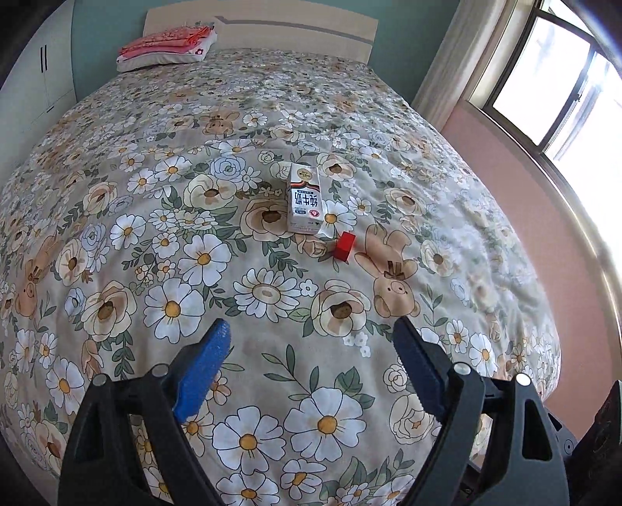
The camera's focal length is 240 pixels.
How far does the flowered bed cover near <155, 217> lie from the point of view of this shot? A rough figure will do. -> Close to 30 cm.
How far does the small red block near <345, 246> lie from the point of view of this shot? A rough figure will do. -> Close to 33 cm.
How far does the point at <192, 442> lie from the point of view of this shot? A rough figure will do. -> Close to 16 cm.
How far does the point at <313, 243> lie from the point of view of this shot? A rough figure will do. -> Close to 35 cm.
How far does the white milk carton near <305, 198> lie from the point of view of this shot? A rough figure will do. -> Close to 35 cm.
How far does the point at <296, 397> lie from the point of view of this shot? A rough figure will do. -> Close to 21 cm.
